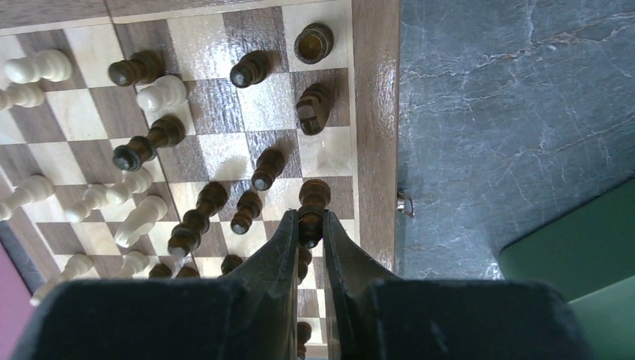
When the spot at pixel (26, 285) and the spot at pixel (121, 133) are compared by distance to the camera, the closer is the spot at pixel (121, 133).
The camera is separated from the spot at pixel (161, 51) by 17 centimeters.
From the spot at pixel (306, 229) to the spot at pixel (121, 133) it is 14 centimeters.
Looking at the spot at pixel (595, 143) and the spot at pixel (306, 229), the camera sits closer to the spot at pixel (306, 229).
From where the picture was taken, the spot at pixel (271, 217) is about 21 centimeters away.
